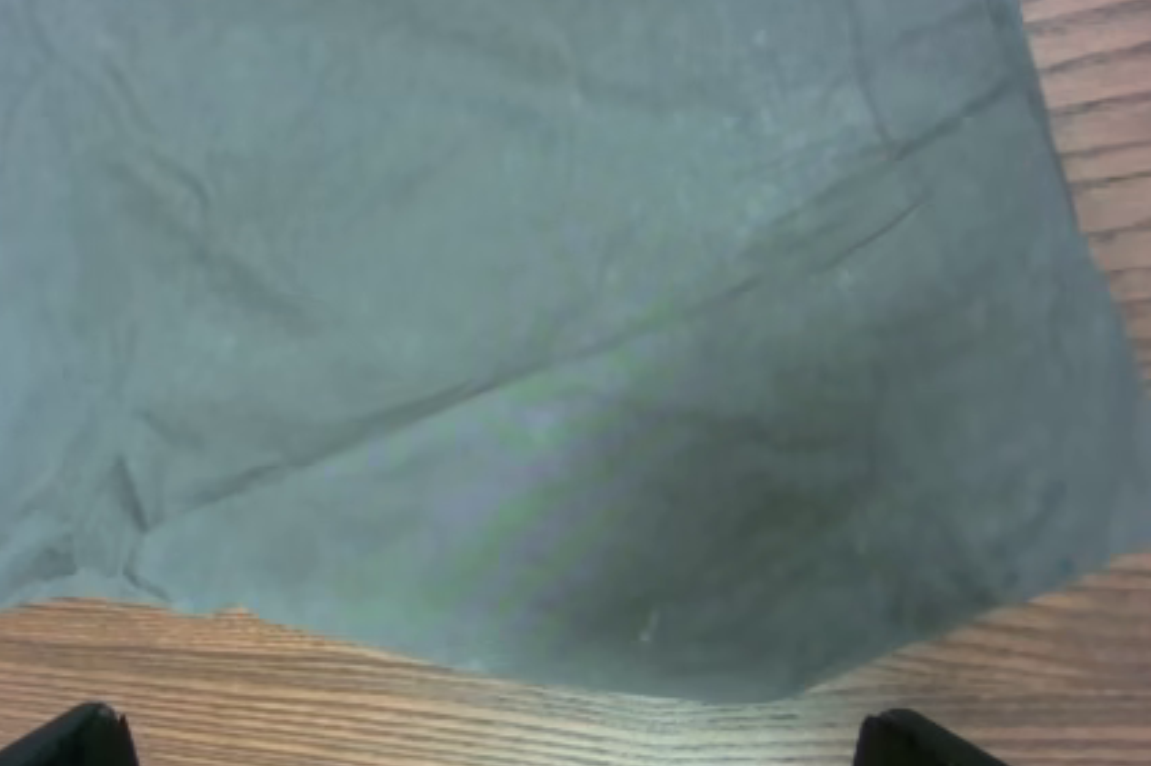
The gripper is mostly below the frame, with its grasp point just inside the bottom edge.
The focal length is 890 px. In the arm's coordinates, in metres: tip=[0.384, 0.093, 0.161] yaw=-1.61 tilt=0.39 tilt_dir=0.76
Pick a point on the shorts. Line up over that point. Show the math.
Shorts: pixel (443, 298)
Going straight down, the gripper lands at: (658, 460)
Offset right in the picture ≈ -0.066 m
Offset up in the picture ≈ 0.045 m
Picture right, in the arm's axes = (cos(yaw), sin(yaw)) = (cos(-1.61), sin(-1.61)) = (-0.039, -0.999)
Picture up, in the arm's axes = (-sin(yaw), cos(yaw)) = (0.999, -0.039)
Move = offset right × picture right + offset up × picture up = -0.066 × (-0.039, -0.999) + 0.045 × (0.999, -0.039) = (0.048, 0.064) m
Target = tip + move = (0.384, 0.093) + (0.048, 0.064) = (0.432, 0.157) m
Distance to move = √(0.048² + 0.064²) = 0.080 m
Lined up before the move (within 0.02 m)? 0.080 ≥ 0.02, so no
